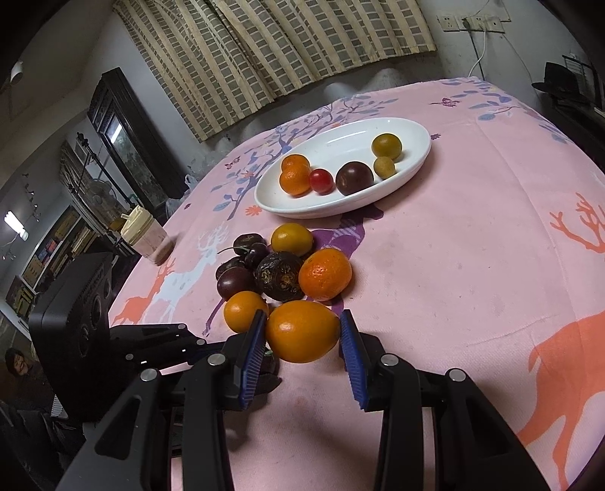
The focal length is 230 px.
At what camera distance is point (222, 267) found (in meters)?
0.257

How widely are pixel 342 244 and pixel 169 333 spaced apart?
0.175 meters

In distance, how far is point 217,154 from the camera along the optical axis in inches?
51.65

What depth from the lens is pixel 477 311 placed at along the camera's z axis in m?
0.114

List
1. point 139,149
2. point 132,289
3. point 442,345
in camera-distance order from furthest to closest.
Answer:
point 139,149
point 132,289
point 442,345

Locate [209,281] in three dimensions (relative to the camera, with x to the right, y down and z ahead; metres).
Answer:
(-0.124, 0.032, 0.288)

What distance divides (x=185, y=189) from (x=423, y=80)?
1658 mm

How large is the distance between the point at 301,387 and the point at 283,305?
0.068 metres

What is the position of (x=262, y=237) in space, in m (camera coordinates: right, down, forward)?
(-0.051, -0.025, 0.288)

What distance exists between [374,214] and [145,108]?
6.210 feet

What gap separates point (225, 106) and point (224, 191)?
927 millimetres

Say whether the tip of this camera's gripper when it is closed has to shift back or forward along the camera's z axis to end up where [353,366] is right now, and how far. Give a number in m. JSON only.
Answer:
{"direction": "back", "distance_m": 0.045}

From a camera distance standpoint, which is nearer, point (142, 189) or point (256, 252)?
point (256, 252)

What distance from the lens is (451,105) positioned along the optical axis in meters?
0.317

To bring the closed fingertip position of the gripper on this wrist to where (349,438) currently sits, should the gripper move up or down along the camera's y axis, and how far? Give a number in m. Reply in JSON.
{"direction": "down", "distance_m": 0.068}

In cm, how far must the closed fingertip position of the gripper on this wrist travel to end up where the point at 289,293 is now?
6.3

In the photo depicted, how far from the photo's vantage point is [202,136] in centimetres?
122.1

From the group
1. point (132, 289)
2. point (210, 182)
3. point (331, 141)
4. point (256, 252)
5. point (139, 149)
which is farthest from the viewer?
point (139, 149)

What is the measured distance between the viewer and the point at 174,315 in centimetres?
27.6

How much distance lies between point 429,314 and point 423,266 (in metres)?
0.041

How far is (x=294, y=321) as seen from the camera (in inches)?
4.20

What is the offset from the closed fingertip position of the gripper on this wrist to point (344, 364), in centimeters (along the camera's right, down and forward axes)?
(2.5, 3.4, 1.1)

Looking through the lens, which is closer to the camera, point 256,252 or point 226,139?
point 256,252

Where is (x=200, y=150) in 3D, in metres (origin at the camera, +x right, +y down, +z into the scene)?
(-0.726, -0.755, 1.395)

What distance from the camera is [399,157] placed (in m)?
0.265

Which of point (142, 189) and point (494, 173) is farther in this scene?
point (142, 189)

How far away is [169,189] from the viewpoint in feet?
4.910
